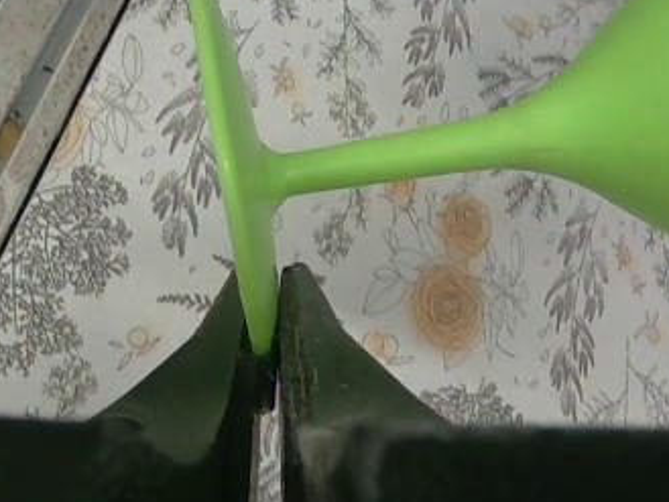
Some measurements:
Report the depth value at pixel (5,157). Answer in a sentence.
The range from the camera to pixel (5,157) is 27.9 cm.
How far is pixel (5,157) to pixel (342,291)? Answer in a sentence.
The segment joining pixel (5,157) and pixel (342,291) has a length of 14.5 cm.
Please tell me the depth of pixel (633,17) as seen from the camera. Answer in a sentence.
The z-distance from the camera to pixel (633,17) is 12.8 cm.
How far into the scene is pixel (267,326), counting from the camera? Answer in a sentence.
The depth of pixel (267,326) is 11.0 cm.
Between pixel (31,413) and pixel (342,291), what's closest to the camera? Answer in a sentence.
Measured from the camera, the closer of pixel (31,413) and pixel (342,291) is pixel (31,413).
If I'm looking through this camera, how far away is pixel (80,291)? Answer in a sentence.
From the viewpoint of this photo, pixel (80,291) is 28.5 cm away.
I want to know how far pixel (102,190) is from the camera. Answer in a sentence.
The photo places pixel (102,190) at a depth of 29.5 cm.
